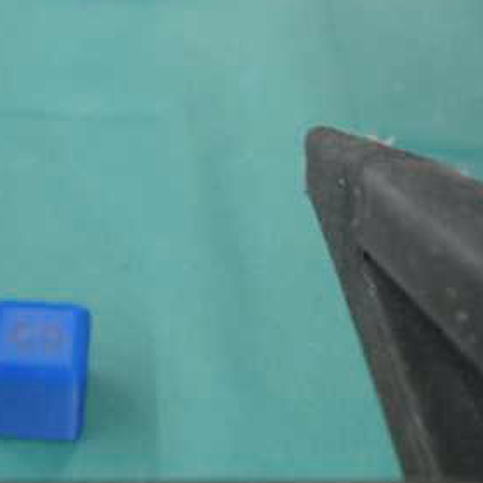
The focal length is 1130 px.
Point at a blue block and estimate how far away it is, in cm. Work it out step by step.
Pixel: (35, 345)
Endpoints: (29, 439), (37, 304)
Span in pixels = sqrt((37 - 29)**2 + (439 - 304)**2) = 135 px
Real span ~ 5.2 cm
Depth = focal length * real span / span in pixels = 1130 * 5.2 / 135 = 43.5 cm
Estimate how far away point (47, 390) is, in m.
0.405
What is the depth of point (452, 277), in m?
0.105
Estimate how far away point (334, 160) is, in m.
0.143
